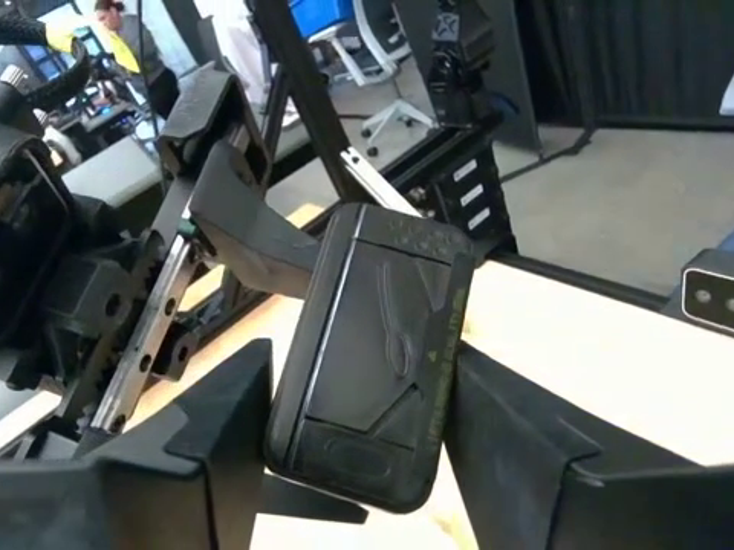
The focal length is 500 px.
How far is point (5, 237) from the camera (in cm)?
12.6
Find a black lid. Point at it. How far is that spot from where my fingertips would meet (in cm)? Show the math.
Where the fingertips would meet: at (355, 366), depth ≈ 11.0 cm
Black lid: at (375, 359), depth ≈ 8.9 cm
Ahead = object depth − fingertip depth = 8.9 − 11.0 = -2.1 cm
Right of the fingertips ≈ 0.2 cm
Down from the fingertips ≈ -0.5 cm
Total distance = √(ahead² + right² + down²) = √((-2.1)² + 0.2² + (-0.5)²) = 2.2 cm
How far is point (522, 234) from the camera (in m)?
1.804
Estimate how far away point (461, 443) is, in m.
0.089
